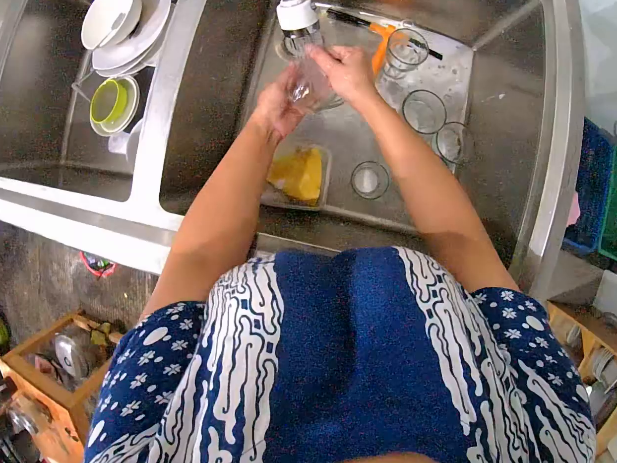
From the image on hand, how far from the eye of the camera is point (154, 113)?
355 millimetres

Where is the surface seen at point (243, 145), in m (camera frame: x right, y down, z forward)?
(-0.083, -0.111, 0.375)

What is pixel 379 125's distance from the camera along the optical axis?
361mm

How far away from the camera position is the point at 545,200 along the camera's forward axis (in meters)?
0.336

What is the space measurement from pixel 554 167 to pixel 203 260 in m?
0.475

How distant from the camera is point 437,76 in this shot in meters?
0.584

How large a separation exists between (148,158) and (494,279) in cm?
43.7

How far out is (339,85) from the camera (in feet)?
1.192

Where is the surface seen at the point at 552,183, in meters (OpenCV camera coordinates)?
(0.345, -0.075, 0.327)

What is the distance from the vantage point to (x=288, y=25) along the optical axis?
32.1cm

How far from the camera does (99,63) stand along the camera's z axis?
1.696ft

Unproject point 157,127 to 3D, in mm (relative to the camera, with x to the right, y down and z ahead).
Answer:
(-201, -142, 359)

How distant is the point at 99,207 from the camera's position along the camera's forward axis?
378mm

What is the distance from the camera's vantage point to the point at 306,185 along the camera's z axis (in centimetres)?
56.4
